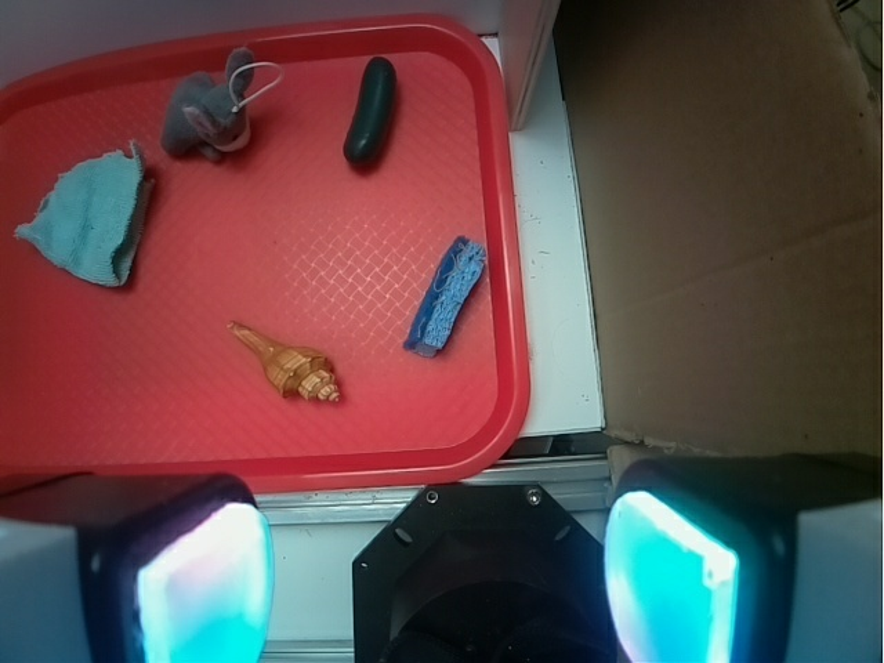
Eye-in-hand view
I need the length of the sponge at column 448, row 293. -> 82 millimeters.
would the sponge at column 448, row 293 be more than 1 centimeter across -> Yes.
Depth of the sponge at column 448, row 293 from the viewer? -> 297 millimeters.
